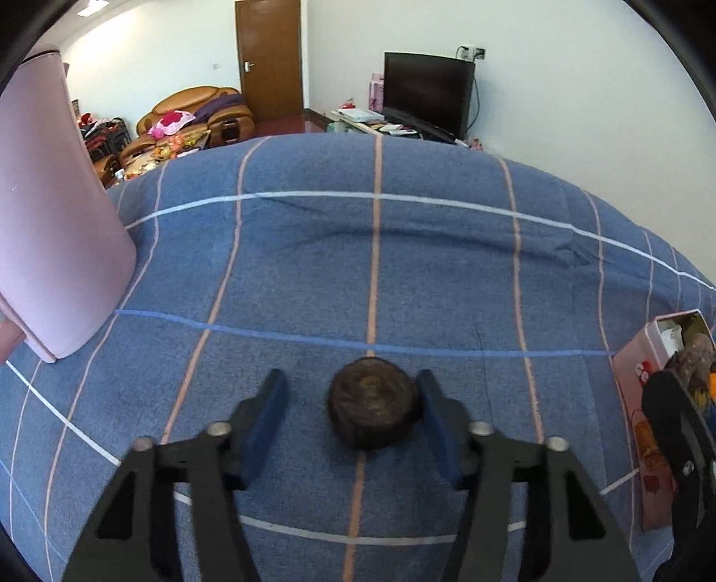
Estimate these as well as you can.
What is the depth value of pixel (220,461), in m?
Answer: 0.061 m
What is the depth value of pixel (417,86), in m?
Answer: 1.158 m
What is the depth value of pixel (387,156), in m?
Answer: 0.154 m
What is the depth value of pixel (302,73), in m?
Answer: 2.762 m
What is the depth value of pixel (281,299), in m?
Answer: 0.148 m
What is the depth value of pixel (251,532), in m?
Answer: 0.077 m
